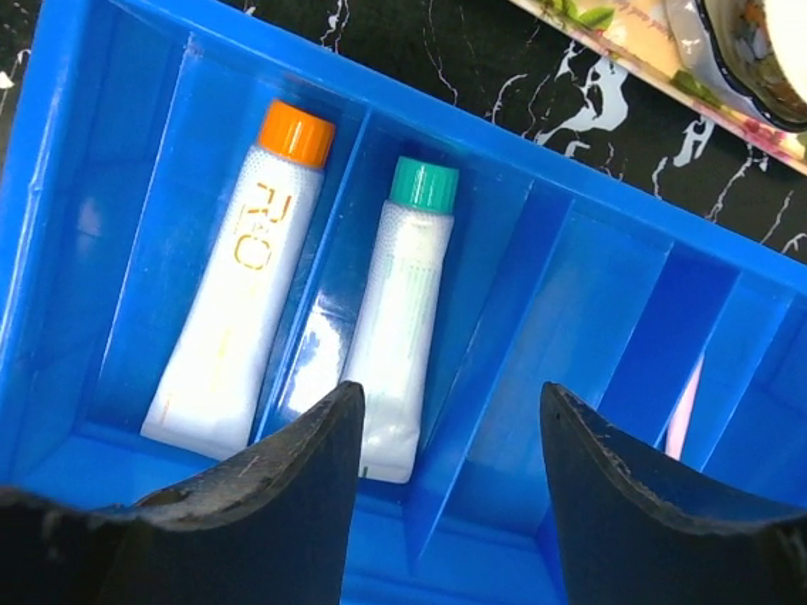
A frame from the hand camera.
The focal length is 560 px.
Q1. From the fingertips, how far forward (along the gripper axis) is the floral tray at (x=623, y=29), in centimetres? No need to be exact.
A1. It's 19 cm.

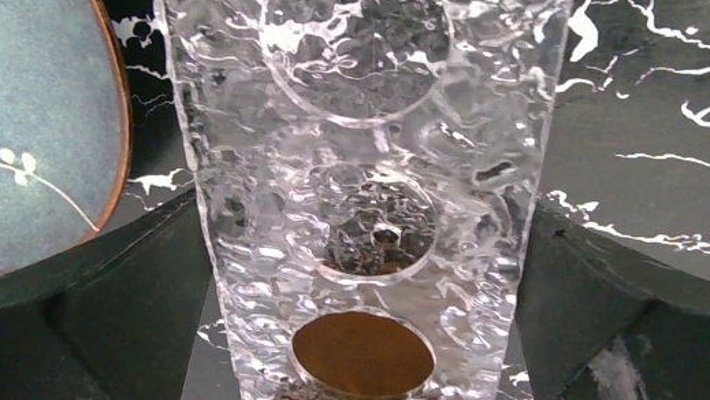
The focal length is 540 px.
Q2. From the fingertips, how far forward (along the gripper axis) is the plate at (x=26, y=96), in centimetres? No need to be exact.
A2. It's 5 cm.

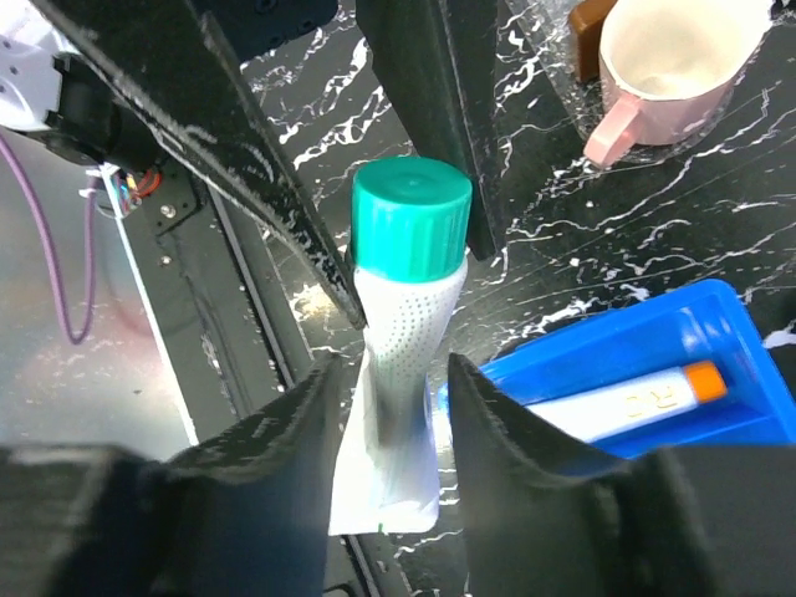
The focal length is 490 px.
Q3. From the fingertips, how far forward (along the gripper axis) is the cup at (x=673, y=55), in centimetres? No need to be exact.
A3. It's 27 cm.

